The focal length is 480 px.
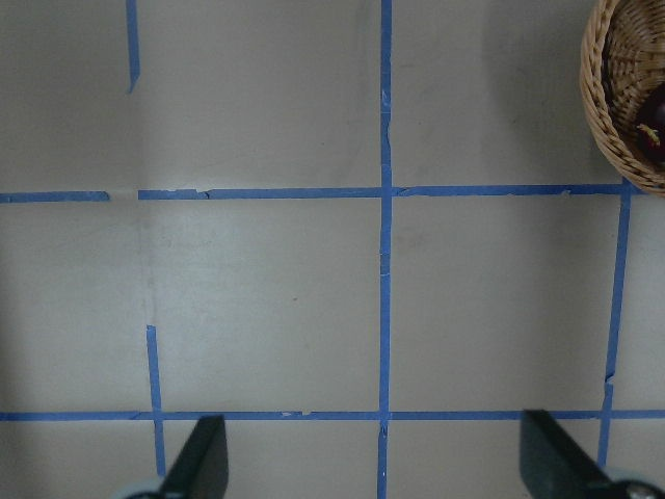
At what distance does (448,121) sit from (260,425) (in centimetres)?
37.0

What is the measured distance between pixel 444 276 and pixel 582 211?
14.9 centimetres

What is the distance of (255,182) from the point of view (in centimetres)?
47.8

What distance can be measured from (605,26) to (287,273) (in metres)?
0.350

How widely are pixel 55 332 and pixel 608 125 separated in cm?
56.4

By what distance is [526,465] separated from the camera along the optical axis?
0.141m

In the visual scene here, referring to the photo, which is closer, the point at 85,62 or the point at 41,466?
the point at 85,62

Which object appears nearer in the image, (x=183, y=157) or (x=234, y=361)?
(x=183, y=157)

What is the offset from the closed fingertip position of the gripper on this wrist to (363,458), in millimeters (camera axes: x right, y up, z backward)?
(19, -170, -365)

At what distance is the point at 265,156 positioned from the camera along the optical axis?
0.474 meters

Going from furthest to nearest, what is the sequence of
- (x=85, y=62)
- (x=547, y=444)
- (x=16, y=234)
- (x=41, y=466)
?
(x=41, y=466) → (x=16, y=234) → (x=85, y=62) → (x=547, y=444)

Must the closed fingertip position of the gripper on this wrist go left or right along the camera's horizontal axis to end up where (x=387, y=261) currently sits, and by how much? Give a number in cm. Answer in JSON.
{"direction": "right", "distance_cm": 4.1}

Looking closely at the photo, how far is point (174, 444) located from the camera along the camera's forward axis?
0.527 m

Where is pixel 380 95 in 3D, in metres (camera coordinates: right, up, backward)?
(0.044, 0.148, -0.462)

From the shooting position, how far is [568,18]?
447 millimetres

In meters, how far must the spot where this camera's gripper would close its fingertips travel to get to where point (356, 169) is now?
0.342

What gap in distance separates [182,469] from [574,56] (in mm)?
486

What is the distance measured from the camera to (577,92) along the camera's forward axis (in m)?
0.458

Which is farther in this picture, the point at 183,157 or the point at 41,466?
the point at 41,466

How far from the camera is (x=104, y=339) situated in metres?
0.510

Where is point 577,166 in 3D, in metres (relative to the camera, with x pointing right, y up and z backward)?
(0.235, 0.080, -0.469)

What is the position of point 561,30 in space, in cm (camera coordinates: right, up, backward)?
(21.1, 20.4, -44.9)

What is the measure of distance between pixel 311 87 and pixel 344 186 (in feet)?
0.325

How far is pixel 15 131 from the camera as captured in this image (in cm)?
47.6

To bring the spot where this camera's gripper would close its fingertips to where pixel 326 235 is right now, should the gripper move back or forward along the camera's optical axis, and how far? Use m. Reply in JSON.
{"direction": "forward", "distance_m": 0.325}

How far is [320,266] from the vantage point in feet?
1.610

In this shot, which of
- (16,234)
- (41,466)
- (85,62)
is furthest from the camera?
(41,466)
